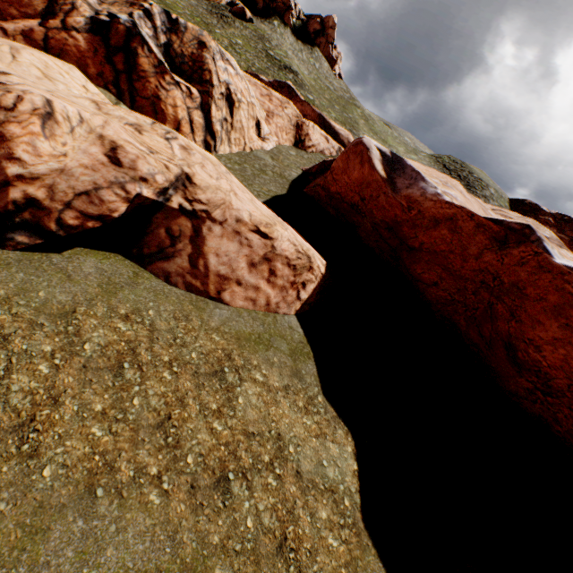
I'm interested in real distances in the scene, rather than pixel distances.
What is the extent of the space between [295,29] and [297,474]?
7676 cm

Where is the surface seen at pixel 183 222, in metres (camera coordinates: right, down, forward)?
(-4.03, -2.52, 11.27)

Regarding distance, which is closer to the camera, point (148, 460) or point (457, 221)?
point (148, 460)

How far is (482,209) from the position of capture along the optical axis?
19.6 m

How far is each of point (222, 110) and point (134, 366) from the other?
18951 mm

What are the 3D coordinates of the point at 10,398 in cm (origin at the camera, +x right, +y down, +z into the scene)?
(-645, 263, 670)

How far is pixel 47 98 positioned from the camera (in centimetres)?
916

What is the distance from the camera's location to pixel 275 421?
362 inches

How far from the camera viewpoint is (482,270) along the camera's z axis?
14320mm

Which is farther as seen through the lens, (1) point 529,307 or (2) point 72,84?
(2) point 72,84

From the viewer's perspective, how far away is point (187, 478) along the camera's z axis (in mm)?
7227

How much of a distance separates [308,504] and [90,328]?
808 cm

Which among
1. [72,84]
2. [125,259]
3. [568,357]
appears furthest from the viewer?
[72,84]

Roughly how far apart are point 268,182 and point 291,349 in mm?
14144

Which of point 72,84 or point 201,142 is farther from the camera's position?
point 201,142

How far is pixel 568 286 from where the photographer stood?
11234mm

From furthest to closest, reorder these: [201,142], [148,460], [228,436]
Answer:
[201,142]
[228,436]
[148,460]

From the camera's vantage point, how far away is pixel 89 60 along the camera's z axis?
1576 centimetres

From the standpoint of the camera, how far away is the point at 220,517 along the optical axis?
698cm

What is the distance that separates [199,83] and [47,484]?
21.8m

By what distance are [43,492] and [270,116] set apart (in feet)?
98.1

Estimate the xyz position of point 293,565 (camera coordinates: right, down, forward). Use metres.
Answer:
(0.16, 6.76, 6.94)

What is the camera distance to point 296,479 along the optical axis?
828cm
